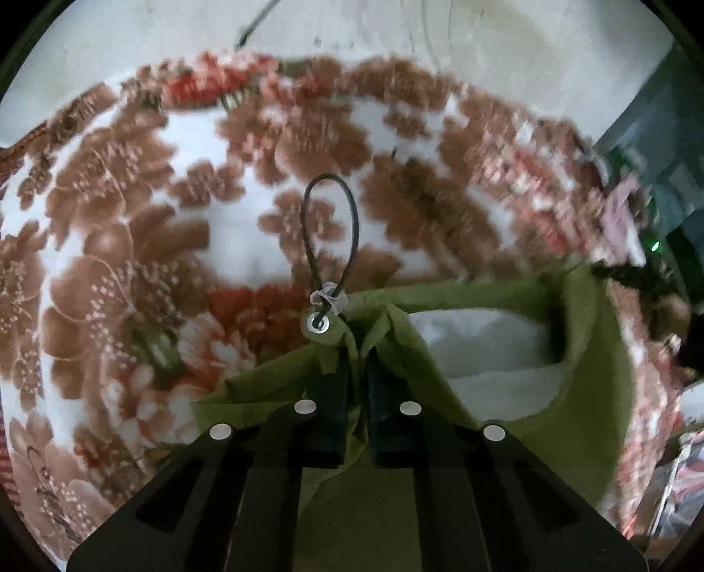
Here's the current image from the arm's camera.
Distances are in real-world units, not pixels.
How far is the spot at [218, 205] to the spot at [207, 388]? No need to be exact. -> 7 in
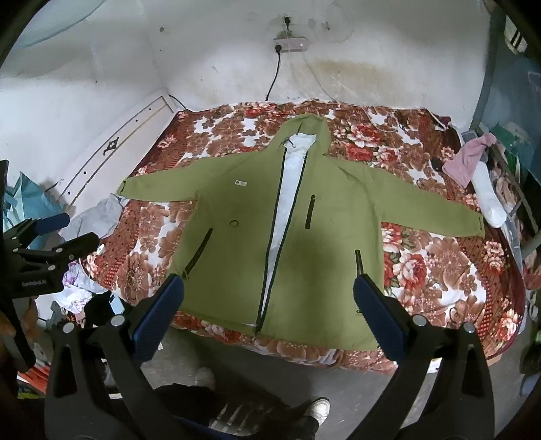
How far is the spot at [417, 167] to the spot at [299, 119]? No need to be exact. -> 26 in
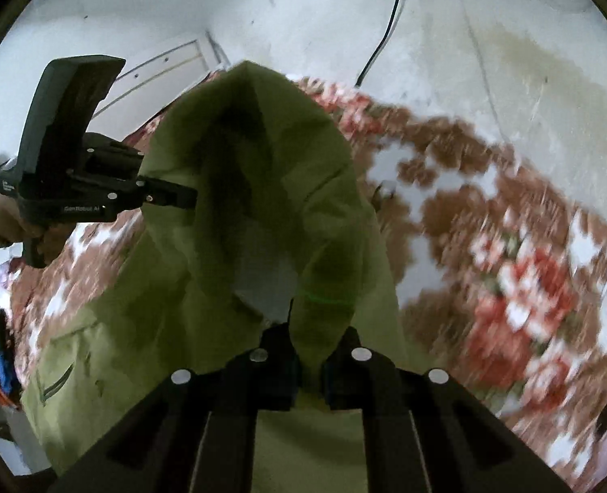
How far is the spot at [455, 291] to the spot at [316, 438]? No need to be exact. -> 11 in
